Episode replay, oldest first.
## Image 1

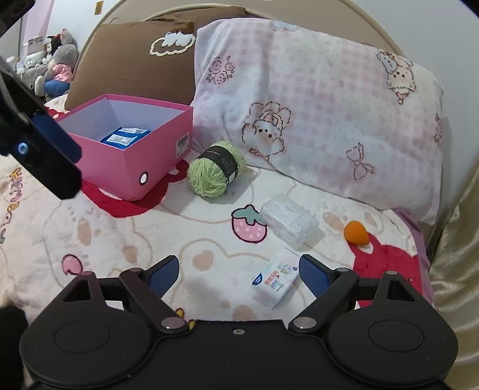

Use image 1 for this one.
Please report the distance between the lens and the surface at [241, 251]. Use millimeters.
322
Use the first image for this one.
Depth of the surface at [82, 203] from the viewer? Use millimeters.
328
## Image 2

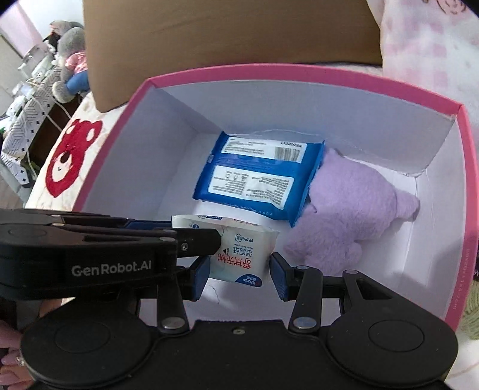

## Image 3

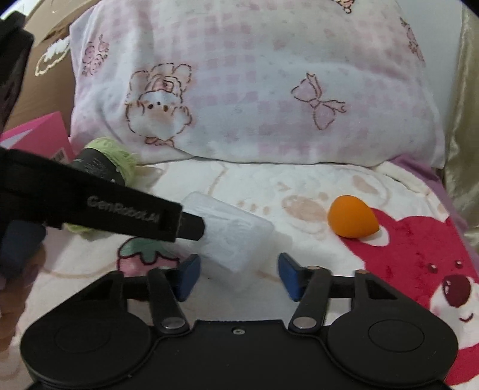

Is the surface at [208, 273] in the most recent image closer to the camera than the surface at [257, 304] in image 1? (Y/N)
Y.
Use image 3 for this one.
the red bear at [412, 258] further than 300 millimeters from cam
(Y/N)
N.
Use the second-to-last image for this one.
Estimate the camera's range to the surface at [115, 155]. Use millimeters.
199
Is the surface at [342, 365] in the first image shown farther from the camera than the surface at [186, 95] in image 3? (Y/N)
N.
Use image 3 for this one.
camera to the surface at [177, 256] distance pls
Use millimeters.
185
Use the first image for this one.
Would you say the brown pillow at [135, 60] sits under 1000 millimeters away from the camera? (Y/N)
Y.
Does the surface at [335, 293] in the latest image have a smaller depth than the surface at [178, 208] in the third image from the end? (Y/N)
Y.
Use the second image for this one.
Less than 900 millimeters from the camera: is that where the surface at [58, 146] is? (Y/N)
Y.
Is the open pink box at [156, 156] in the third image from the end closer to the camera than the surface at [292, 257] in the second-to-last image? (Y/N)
N.
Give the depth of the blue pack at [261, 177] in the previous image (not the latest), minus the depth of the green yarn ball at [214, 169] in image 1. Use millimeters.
-160
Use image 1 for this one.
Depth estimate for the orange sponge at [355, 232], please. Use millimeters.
346
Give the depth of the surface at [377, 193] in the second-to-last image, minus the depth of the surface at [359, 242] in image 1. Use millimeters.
-197
